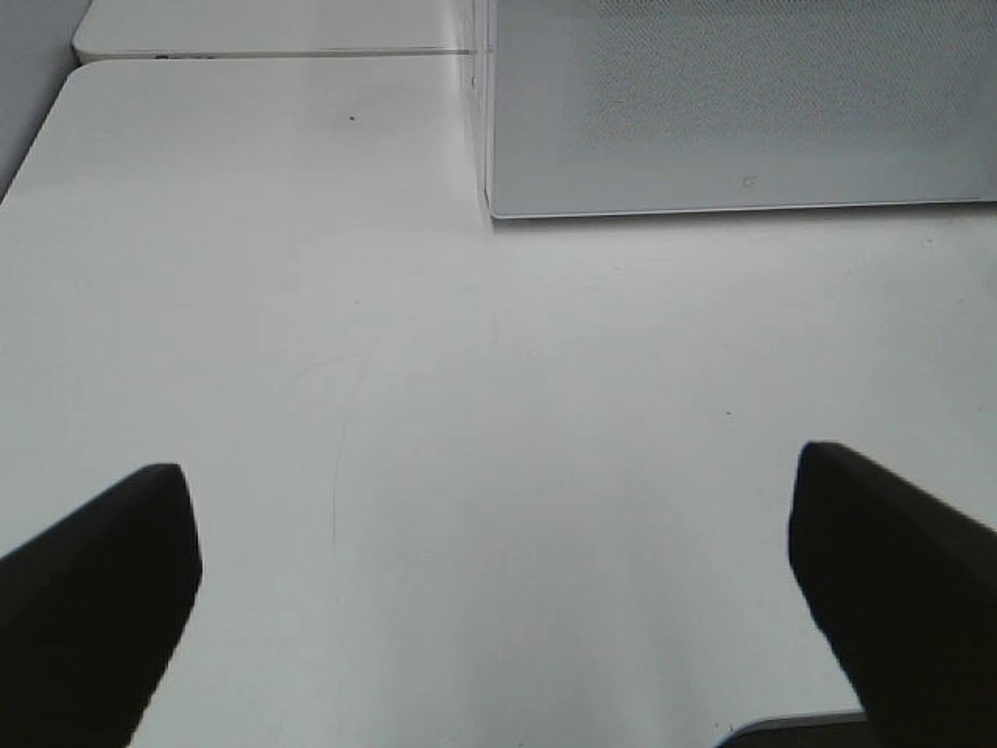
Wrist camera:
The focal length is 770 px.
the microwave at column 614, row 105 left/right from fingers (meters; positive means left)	-0.080
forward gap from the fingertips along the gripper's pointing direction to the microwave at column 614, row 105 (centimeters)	39.8
